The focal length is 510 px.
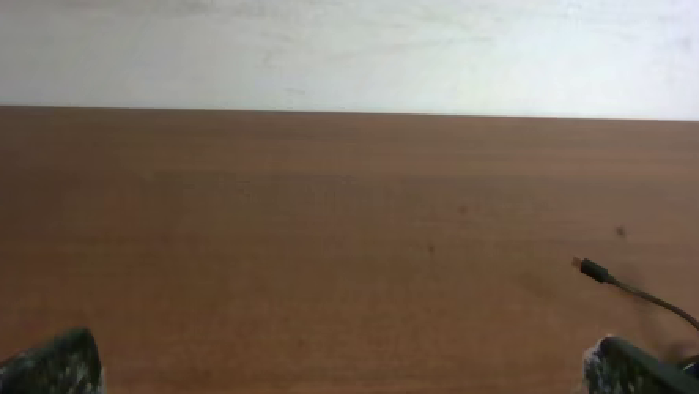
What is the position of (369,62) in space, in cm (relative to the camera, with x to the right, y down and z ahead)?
(2.3, -15.8, 59.5)

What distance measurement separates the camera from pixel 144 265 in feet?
1.222

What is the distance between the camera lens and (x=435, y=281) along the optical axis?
0.368m

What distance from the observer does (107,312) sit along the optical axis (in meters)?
0.333

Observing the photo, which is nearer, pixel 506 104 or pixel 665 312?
pixel 665 312

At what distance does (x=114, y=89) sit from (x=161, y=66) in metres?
0.067

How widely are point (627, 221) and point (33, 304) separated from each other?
0.461 m

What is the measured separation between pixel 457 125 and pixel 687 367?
36.3 cm

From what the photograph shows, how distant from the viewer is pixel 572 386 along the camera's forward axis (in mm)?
294

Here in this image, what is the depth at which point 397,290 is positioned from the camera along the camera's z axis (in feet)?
1.173

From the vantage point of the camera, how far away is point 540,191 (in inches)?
18.84

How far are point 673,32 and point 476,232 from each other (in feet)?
1.256

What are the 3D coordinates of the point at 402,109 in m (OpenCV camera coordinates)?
(0.065, -0.108, 0.627)

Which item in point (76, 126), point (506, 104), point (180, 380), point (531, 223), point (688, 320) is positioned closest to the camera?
point (180, 380)

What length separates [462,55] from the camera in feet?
1.937

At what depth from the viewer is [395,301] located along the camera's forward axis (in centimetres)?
34.8

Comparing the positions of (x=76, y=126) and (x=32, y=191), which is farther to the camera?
(x=76, y=126)

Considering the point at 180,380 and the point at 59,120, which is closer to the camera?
the point at 180,380

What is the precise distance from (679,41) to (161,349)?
2.070ft

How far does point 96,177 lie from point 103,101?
186mm

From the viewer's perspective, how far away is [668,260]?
1.292 feet

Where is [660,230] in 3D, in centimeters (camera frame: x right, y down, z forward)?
(26.4, 2.9, 42.9)

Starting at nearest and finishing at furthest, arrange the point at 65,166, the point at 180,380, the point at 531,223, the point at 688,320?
the point at 180,380
the point at 688,320
the point at 531,223
the point at 65,166
